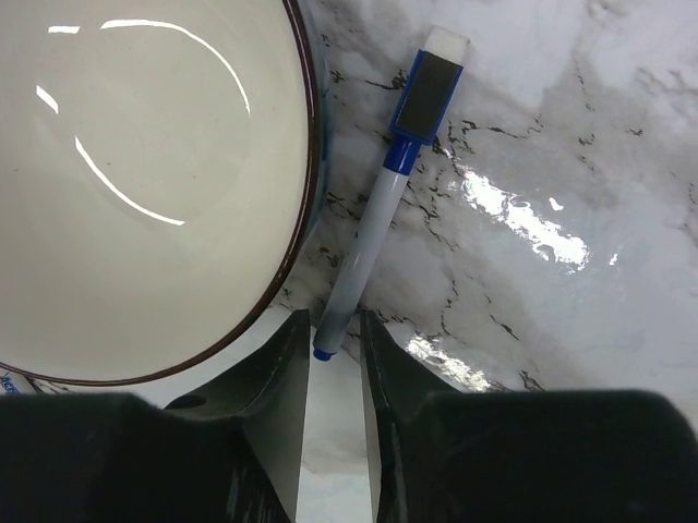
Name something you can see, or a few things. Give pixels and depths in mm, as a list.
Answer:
- pen (365, 234): 138 mm
- bowl (311, 163): 75 mm

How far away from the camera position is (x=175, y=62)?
0.128 meters

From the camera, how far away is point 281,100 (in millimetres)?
123

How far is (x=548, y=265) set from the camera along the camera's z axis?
14.1 cm

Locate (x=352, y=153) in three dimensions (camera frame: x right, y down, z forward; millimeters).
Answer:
(0, -35, 136)

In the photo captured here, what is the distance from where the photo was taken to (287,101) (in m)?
0.122

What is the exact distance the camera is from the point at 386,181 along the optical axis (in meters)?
0.131

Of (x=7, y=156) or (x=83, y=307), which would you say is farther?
(x=7, y=156)

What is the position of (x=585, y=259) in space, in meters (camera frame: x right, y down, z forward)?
(0.076, -0.001, 0.139)

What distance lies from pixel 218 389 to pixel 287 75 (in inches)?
3.36

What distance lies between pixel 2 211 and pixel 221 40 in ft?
0.263

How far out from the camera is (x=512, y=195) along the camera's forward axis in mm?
135

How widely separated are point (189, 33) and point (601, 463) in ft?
0.460

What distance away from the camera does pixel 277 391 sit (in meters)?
0.086

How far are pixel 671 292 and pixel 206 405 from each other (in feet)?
0.482

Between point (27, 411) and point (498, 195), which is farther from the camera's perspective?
point (498, 195)

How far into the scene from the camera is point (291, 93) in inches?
4.72

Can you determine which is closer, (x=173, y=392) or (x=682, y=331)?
(x=682, y=331)
